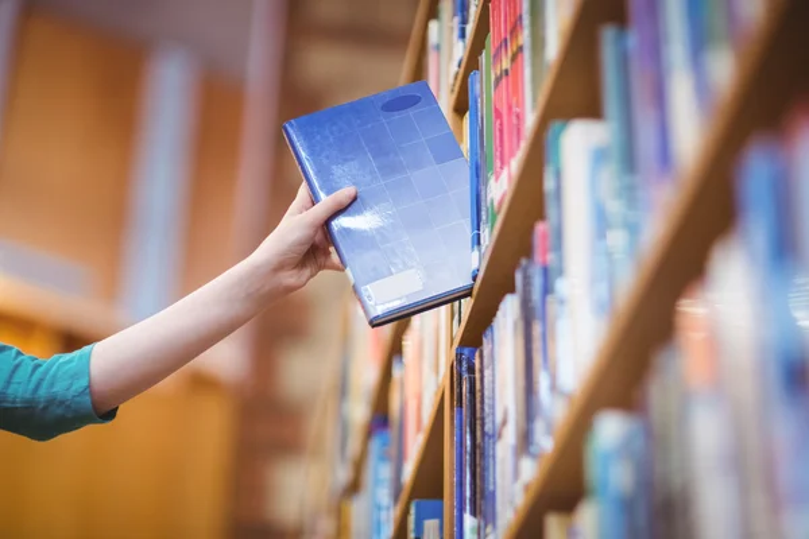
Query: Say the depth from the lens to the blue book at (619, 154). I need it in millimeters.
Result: 1397 mm
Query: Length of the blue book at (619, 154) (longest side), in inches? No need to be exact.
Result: 9 in
